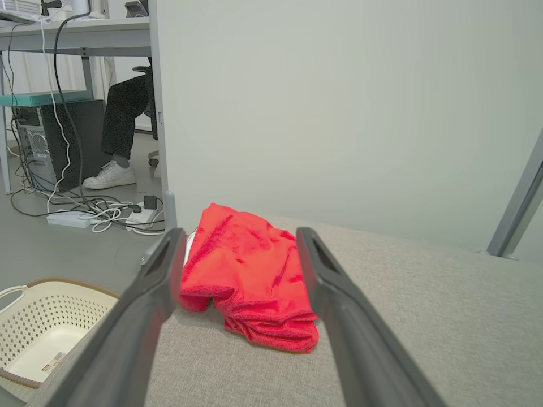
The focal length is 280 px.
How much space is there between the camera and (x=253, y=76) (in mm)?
763

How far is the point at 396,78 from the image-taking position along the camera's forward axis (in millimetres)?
681

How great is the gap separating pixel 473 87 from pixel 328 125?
323 mm

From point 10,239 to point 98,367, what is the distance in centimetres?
155.7

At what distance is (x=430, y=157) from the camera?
71.9 centimetres

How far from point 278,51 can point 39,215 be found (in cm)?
141.4

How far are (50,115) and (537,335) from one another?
1.885 meters

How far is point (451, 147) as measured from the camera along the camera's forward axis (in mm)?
698

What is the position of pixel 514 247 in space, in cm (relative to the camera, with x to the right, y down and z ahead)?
(62.7, 11.4, 73.8)

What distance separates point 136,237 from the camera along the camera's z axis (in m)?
1.201

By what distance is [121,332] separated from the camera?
59 mm

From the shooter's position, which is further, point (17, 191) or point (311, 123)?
point (17, 191)

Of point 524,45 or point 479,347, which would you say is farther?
point 524,45

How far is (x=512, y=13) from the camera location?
58.7 centimetres

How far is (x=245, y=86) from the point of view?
0.778 metres

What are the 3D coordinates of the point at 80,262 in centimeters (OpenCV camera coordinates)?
(-75.0, 23.2, 101.0)

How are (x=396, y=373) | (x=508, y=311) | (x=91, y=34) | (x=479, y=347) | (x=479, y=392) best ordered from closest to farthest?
(x=396, y=373) → (x=479, y=392) → (x=479, y=347) → (x=508, y=311) → (x=91, y=34)

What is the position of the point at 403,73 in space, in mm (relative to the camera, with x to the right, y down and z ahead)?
(306, -302, 675)

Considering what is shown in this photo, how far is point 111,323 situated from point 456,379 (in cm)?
30.8

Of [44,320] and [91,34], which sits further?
[91,34]

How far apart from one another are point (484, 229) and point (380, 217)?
0.823 ft

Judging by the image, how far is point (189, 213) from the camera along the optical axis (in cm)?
97.9

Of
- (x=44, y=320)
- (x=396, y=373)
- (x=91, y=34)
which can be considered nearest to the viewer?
(x=396, y=373)
